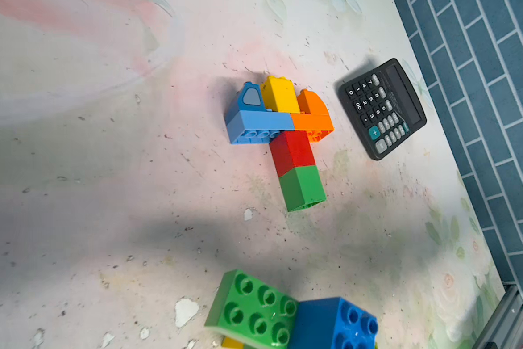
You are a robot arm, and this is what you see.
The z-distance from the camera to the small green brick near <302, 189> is 31.0 cm.
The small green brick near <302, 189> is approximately 4.3 cm in width.
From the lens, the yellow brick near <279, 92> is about 32.4 cm away.
